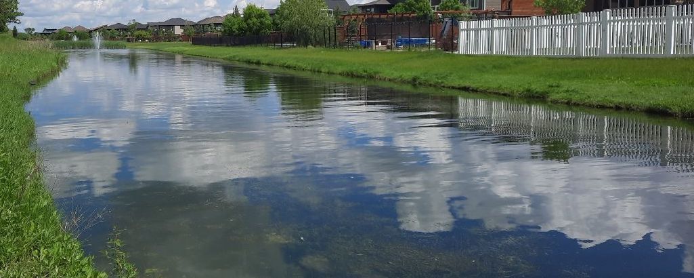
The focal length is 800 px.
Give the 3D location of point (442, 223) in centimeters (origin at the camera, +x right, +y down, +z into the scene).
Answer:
(98, 87, 819)

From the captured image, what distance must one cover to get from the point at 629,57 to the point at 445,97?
6160mm

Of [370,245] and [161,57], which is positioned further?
[161,57]

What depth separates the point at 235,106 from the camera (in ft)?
68.5

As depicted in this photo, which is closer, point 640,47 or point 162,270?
point 162,270

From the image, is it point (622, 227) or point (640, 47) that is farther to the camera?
point (640, 47)

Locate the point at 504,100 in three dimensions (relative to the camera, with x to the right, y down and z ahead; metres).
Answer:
(4.18, -1.02, 21.19)

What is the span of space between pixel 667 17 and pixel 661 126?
30.9 ft

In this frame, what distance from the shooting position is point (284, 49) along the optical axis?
194ft

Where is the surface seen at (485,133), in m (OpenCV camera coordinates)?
(2.55, -0.09, 14.61)

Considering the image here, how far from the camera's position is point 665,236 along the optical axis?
25.1 feet

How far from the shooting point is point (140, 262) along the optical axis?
7035 millimetres

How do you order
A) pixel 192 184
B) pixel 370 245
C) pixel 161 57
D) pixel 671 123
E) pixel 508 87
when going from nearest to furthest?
1. pixel 370 245
2. pixel 192 184
3. pixel 671 123
4. pixel 508 87
5. pixel 161 57

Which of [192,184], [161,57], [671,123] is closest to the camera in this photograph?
[192,184]

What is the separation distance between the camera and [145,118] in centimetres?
1802

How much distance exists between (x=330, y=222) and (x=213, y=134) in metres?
7.08

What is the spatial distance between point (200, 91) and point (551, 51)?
1248 cm

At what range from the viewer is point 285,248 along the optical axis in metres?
7.38

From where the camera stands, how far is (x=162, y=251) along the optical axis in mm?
7344

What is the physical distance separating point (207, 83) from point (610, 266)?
26.1m

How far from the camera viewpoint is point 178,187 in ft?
33.0

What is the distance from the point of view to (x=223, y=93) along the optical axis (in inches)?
1009

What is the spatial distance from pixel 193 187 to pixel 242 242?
2.59 metres
